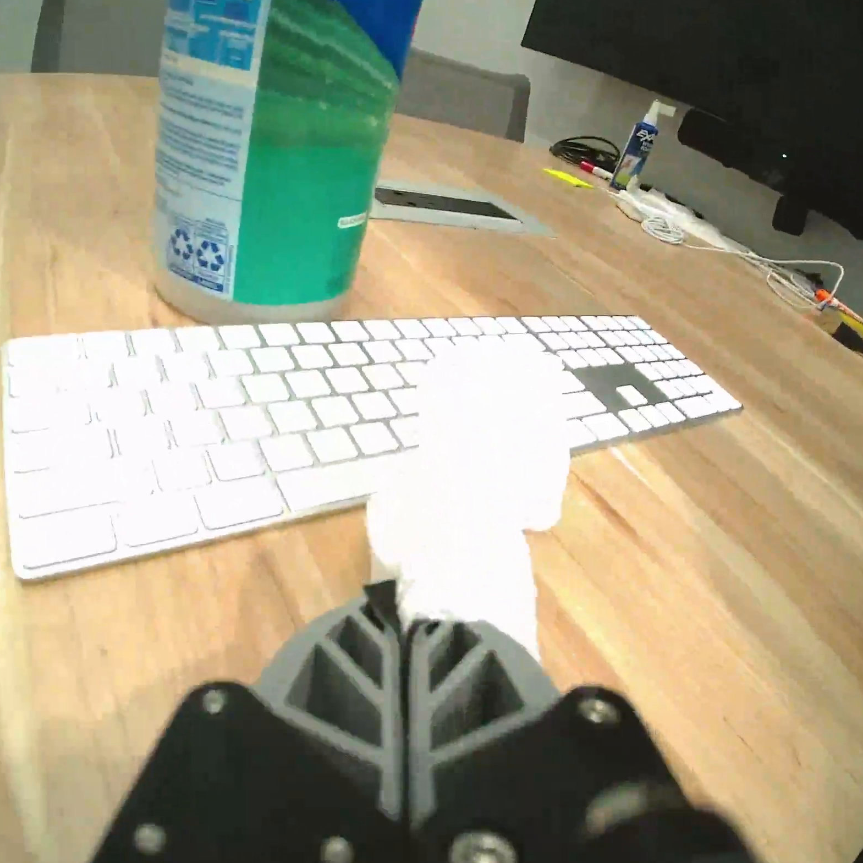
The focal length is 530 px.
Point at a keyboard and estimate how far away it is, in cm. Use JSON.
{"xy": [158, 439], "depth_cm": 18.4}
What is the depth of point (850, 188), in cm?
76.9
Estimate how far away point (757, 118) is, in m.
0.875
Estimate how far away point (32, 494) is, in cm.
15.4
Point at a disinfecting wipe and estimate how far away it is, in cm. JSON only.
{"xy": [295, 6], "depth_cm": 17.2}
